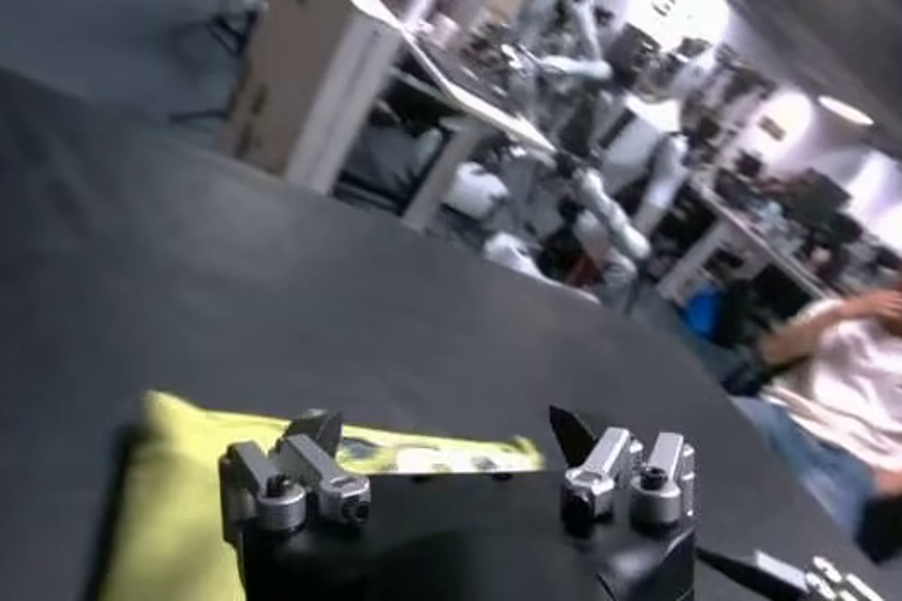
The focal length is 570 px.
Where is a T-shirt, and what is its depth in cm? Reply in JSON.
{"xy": [878, 395], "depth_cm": 129.0}
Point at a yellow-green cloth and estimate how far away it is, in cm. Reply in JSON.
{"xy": [172, 562], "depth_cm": 21.9}
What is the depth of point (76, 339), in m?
0.308
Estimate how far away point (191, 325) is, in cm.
36.1
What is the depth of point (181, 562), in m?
0.220
